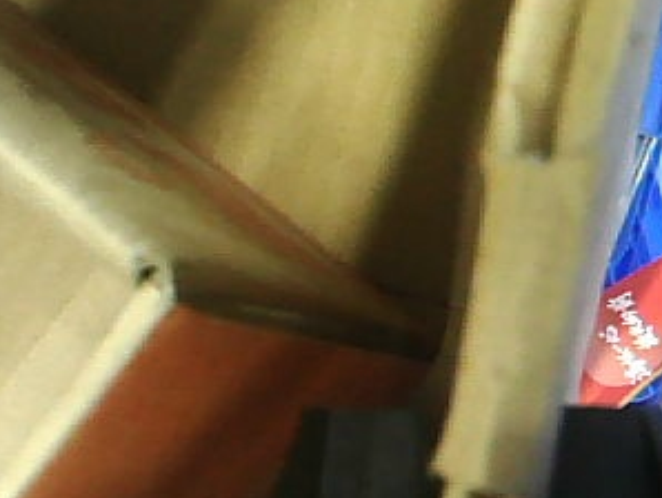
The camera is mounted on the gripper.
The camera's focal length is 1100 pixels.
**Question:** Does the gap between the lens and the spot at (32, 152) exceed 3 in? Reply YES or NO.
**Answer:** YES

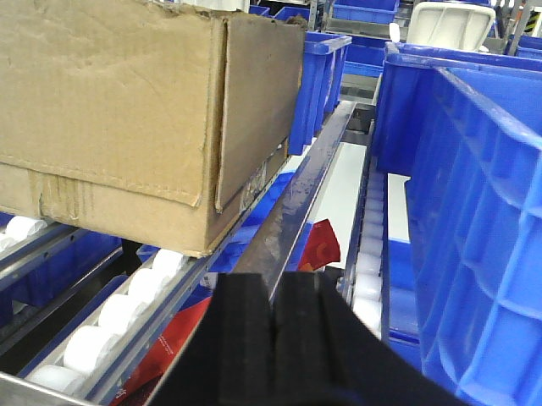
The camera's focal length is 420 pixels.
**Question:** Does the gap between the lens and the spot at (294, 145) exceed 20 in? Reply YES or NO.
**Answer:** YES

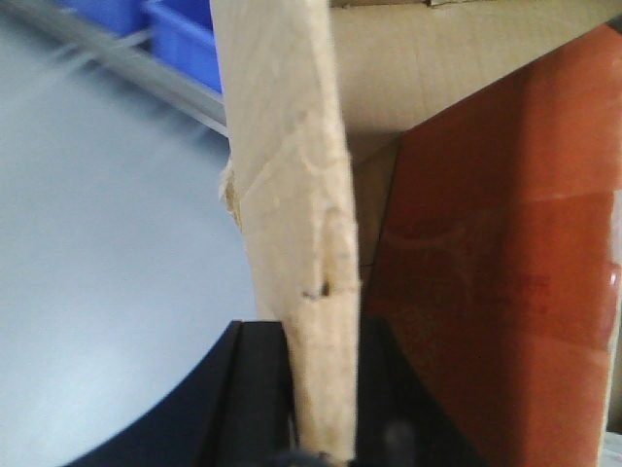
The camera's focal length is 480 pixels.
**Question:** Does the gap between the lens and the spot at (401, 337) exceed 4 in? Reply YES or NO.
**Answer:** YES

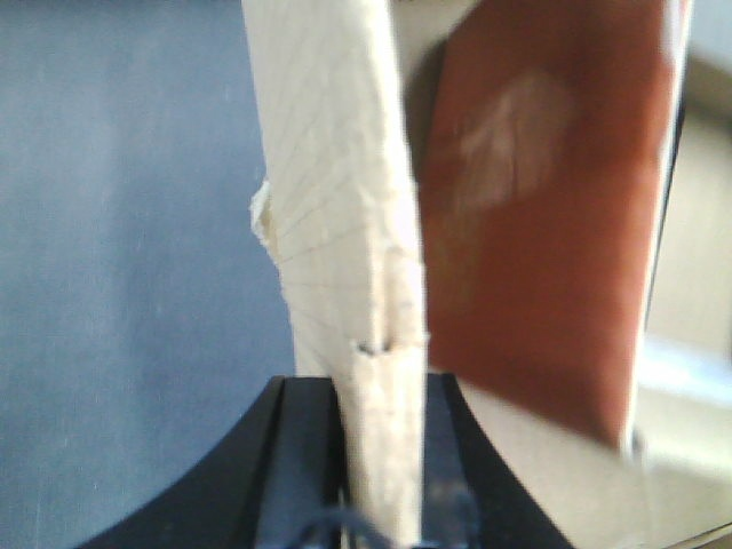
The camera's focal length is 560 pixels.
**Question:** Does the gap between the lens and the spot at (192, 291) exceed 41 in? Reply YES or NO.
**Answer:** NO

